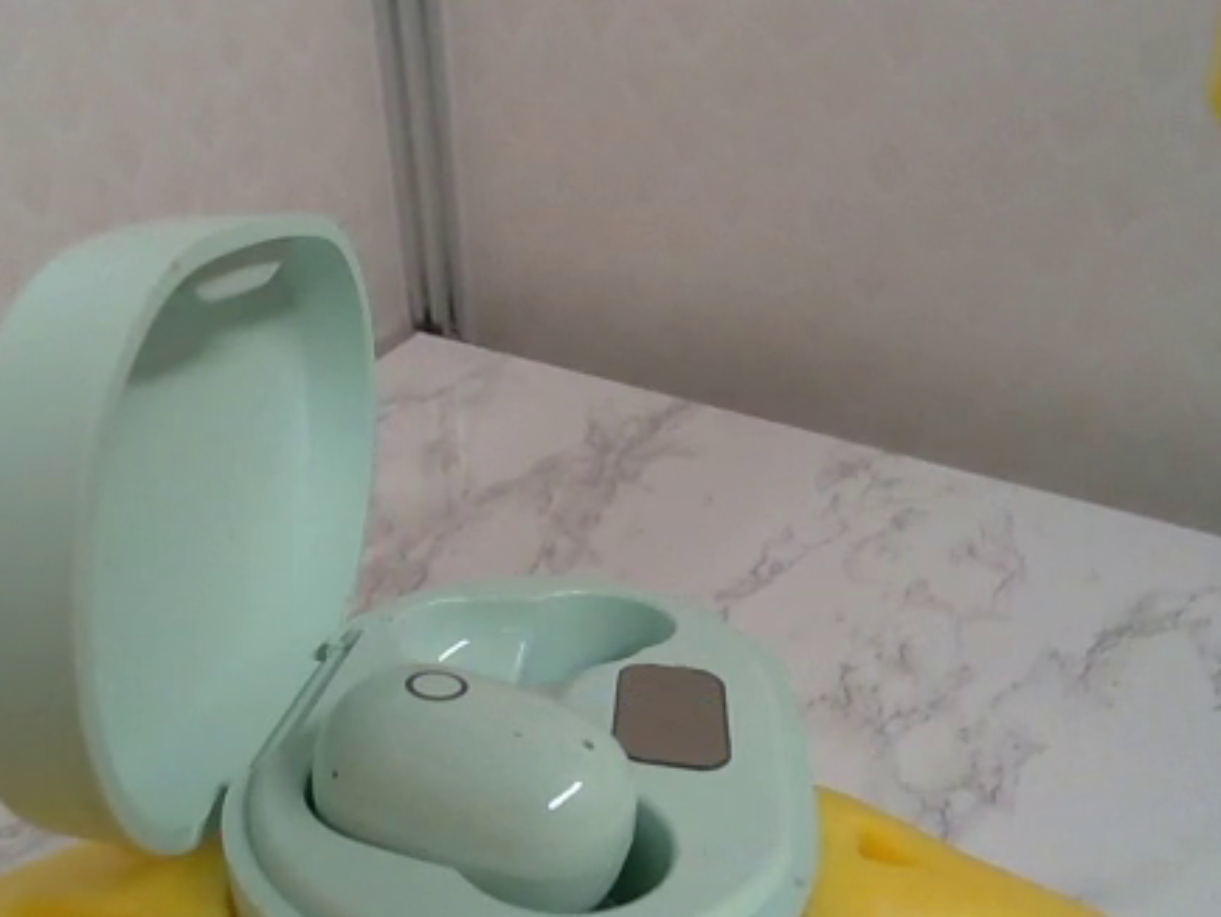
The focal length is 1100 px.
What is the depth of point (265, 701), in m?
0.09
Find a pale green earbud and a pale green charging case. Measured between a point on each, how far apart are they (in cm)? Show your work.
Pale green earbud: pixel (471, 774), depth ≈ 6.6 cm
Pale green charging case: pixel (164, 465), depth ≈ 8.2 cm
Gap across the image ≈ 3.0 cm
Depth gap = 8.2 − 6.6 = 1.6 cm
Total distance = √(gap across the image² + depth gap²) = √(3.0² + 1.6²) = 3.4 cm
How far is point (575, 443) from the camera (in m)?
0.71
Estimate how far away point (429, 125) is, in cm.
81.2
